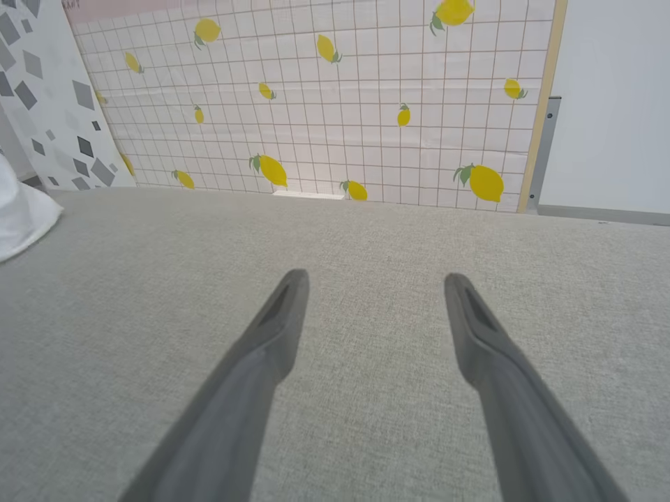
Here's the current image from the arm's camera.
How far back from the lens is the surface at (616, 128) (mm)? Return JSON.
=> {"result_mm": 772}
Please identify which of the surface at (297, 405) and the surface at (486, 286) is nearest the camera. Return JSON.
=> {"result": "surface at (297, 405)"}
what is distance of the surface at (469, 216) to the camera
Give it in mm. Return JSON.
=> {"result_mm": 339}
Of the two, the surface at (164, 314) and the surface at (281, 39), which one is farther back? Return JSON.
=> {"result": "surface at (281, 39)"}
